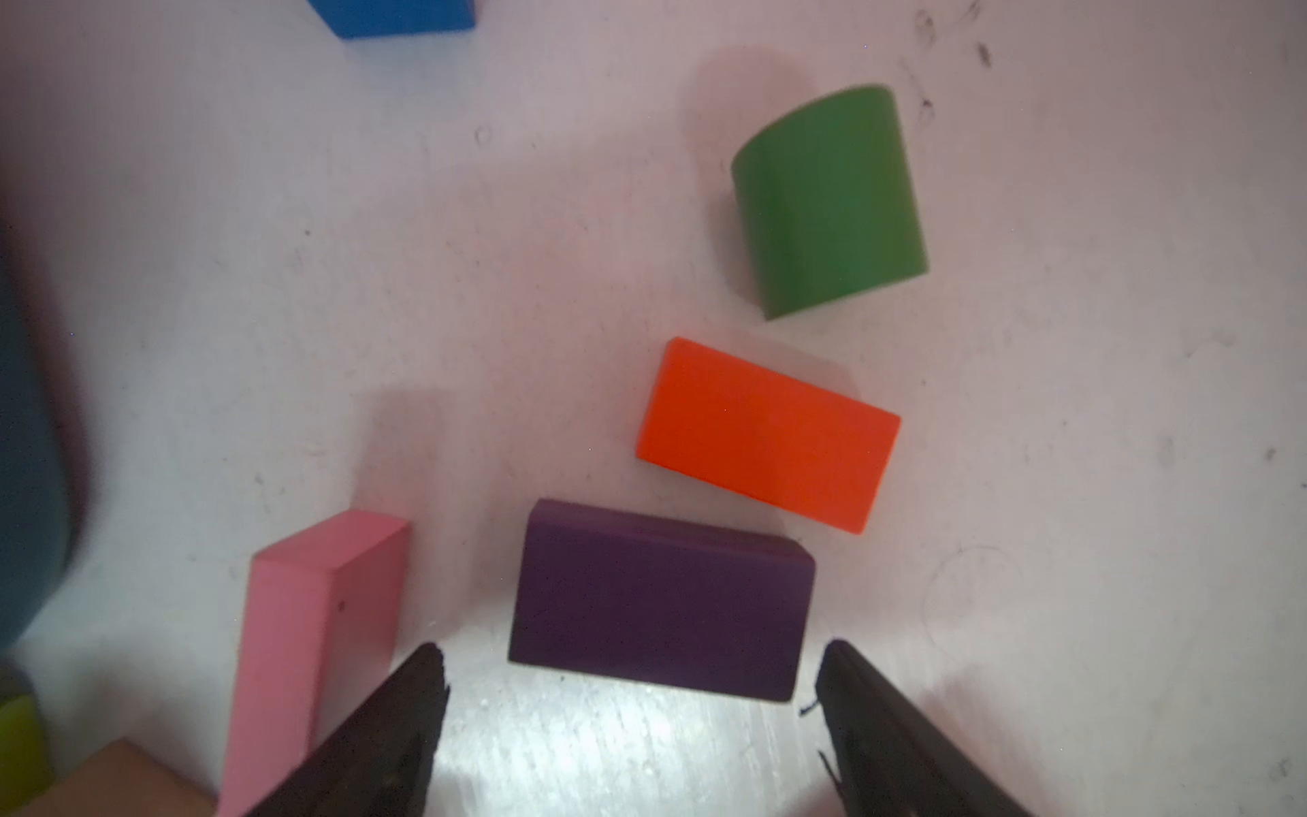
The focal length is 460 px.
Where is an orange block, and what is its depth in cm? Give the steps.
Position in the image: (766, 431)
Opposite edges: (651, 395), (883, 476)
Apparent span = √((883 − 651)² + (476 − 395)²) = 246 px
Actual span ≈ 5.2 cm
Distance = focal length × actual span ÷ apparent span = 460 × 5.2 ÷ 246 = 9.7 cm
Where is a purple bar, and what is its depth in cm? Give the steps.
Position in the image: (657, 600)
Opposite edges: (518, 579), (806, 623)
Apparent span = √((806 − 518)² + (623 − 579)²) = 291 px
Actual span ≈ 6.2 cm
Distance = focal length × actual span ÷ apparent span = 460 × 6.2 ÷ 291 = 9.8 cm
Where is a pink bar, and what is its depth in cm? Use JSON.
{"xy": [311, 635], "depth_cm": 7.9}
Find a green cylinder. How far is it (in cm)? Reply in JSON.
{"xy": [828, 197], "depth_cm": 7.8}
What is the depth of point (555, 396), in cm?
10.7
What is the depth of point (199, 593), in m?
0.11
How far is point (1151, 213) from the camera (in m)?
0.11
